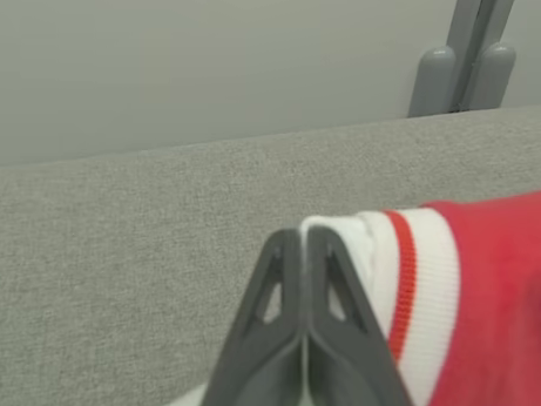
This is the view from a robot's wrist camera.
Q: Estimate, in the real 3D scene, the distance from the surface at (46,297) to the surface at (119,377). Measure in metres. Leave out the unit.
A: 0.05
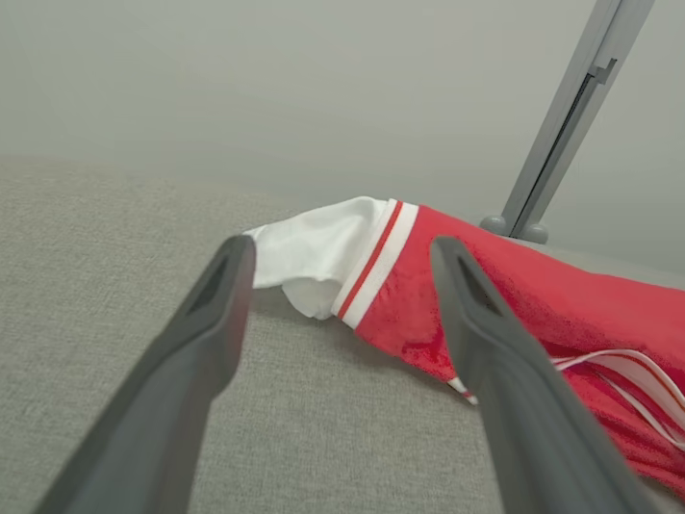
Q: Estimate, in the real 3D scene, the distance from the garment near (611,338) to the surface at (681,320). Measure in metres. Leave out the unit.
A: 0.09
